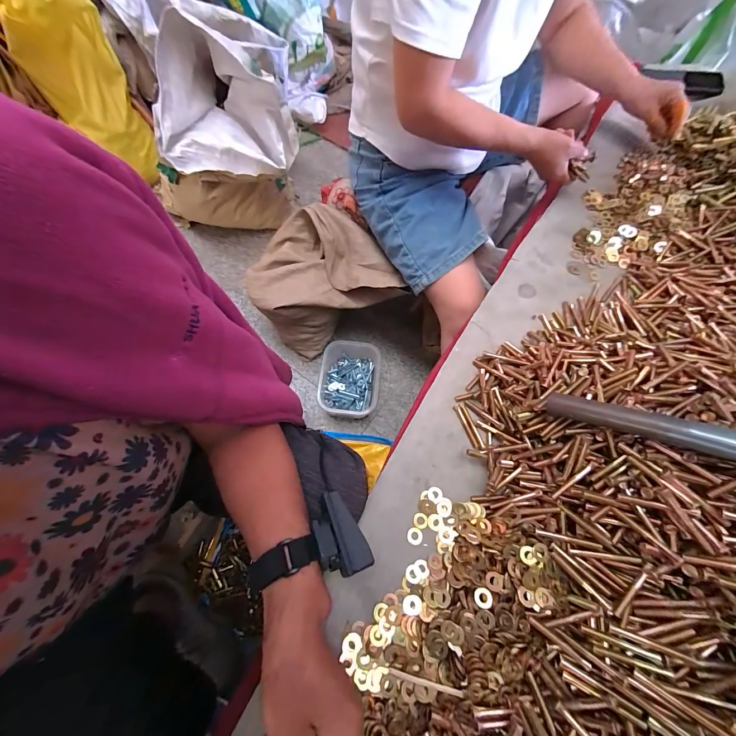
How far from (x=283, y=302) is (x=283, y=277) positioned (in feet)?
0.219

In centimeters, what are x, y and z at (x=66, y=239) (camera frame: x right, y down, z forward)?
(-12.9, -5.5, 13.6)

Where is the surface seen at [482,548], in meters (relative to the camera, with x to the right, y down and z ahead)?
(0.123, 0.193, 0.340)

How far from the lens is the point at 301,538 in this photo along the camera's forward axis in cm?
27.5

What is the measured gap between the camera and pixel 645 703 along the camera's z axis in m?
0.252

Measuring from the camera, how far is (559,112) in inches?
28.91

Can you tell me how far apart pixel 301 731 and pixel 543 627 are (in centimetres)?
22.0

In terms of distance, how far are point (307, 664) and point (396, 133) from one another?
2.401 ft

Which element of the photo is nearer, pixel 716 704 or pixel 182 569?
pixel 716 704

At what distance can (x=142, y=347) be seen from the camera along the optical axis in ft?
0.569

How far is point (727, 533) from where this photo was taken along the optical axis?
0.884ft

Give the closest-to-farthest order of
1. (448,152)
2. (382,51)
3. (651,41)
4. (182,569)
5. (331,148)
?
(382,51), (448,152), (182,569), (331,148), (651,41)

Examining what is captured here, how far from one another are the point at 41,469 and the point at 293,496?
178 mm

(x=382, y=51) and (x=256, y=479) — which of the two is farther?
(x=382, y=51)

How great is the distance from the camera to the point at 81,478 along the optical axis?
0.201 metres

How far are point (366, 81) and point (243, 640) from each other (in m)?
1.064

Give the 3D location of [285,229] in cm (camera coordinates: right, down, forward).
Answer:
(-19.5, -32.7, 75.2)

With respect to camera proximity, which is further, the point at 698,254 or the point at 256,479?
the point at 698,254

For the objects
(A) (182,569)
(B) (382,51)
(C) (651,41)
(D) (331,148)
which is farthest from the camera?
(C) (651,41)

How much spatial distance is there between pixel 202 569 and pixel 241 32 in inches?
55.07

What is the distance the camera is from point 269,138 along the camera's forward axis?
2.761 ft

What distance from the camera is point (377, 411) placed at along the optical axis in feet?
2.827

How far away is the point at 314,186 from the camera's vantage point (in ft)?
3.931
